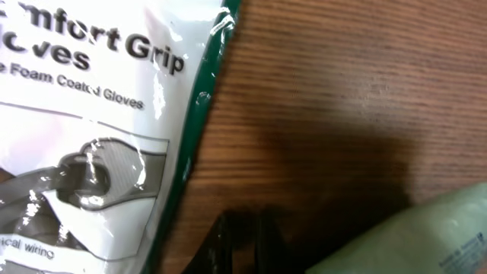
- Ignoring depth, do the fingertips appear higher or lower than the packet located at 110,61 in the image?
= Lower
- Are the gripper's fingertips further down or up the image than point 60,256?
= Up
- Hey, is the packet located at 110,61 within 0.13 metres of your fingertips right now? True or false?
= True
